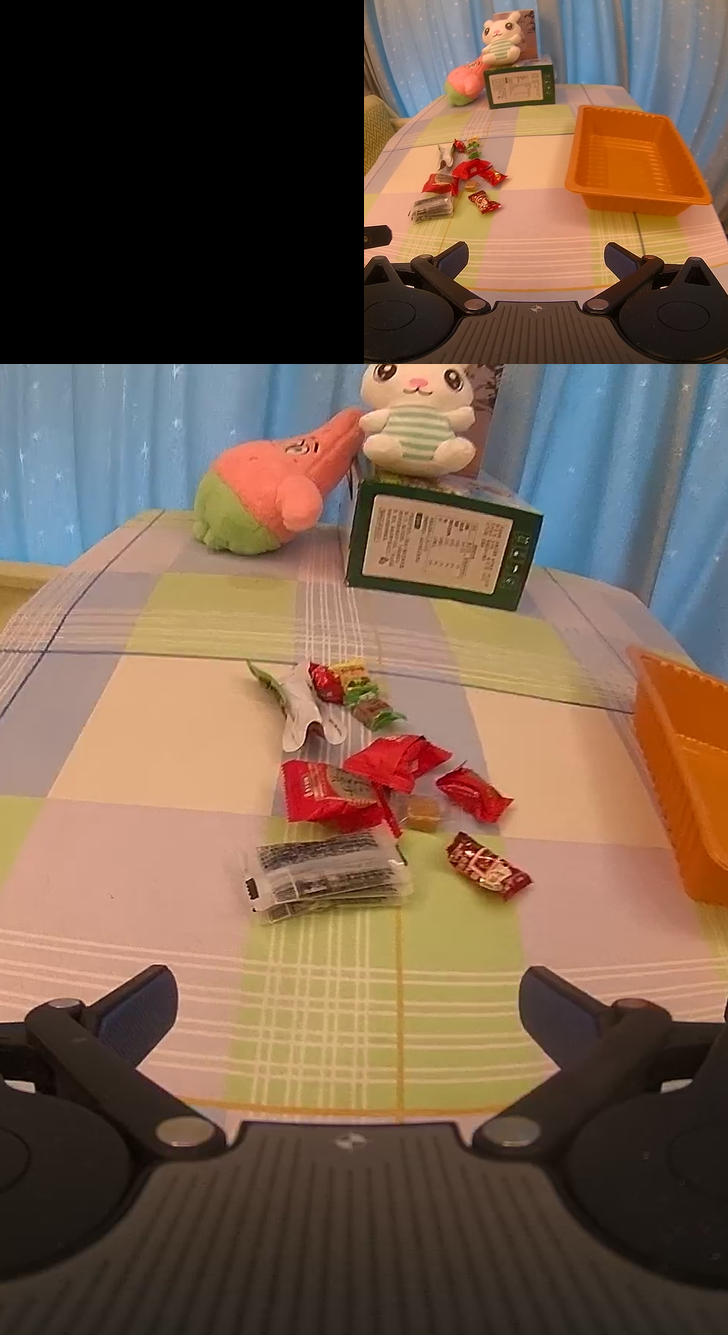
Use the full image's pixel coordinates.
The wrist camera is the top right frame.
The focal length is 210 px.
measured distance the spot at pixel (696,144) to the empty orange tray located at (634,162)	0.776 m
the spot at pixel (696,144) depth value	0.869 m
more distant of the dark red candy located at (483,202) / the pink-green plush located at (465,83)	The pink-green plush
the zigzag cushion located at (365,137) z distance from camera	0.894 m
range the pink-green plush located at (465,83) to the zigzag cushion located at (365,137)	0.876 m
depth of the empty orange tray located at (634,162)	0.395 m
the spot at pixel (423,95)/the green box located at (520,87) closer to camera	The green box located at (520,87)
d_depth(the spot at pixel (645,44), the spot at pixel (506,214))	0.328 m
